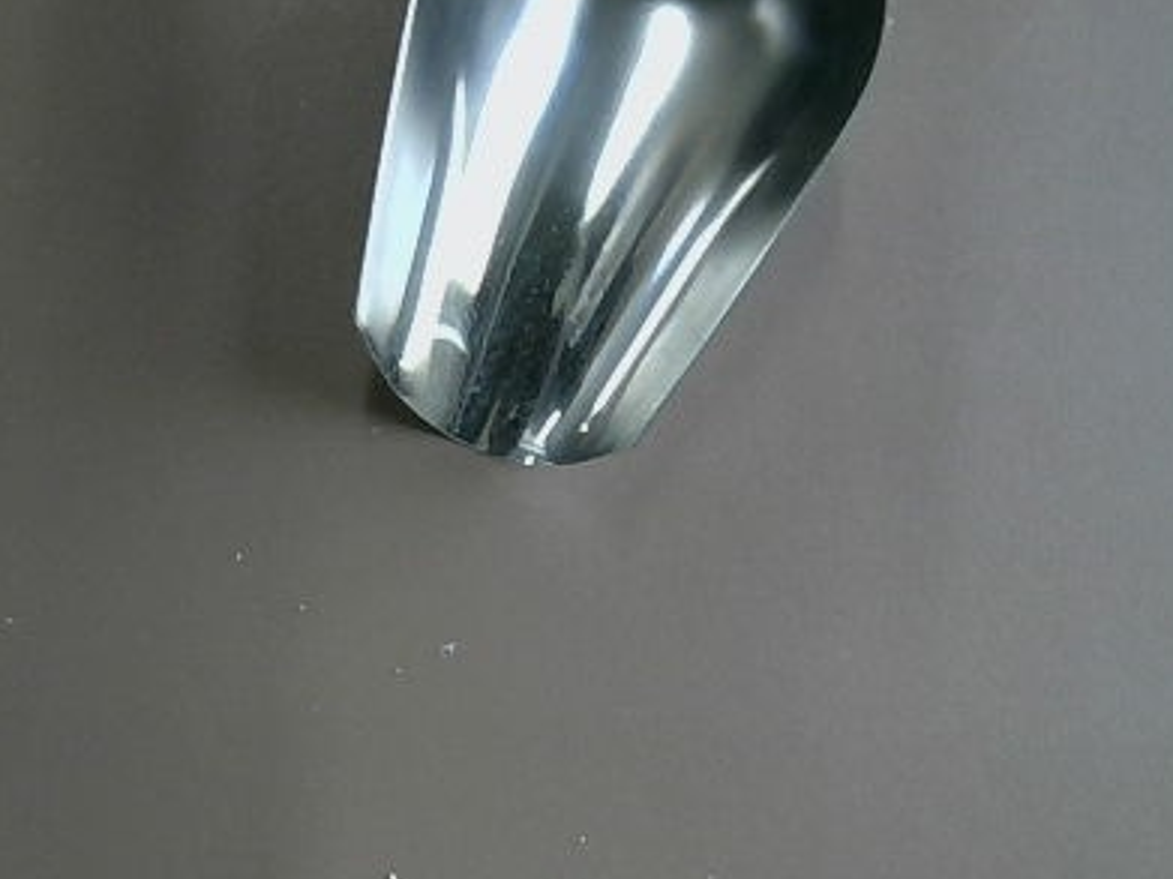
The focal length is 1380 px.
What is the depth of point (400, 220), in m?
0.303
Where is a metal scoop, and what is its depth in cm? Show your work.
Position in the image: (631, 76)
Opposite edges: (387, 122), (795, 197)
Apparent size = √((795 − 387)² + (197 − 122)²) = 415 px
True size ≈ 9.3 cm
Distance = focal length × true size ÷ apparent size = 1380 × 9.3 ÷ 415 = 30.9 cm
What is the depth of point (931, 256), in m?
0.332
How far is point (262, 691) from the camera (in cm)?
32.6
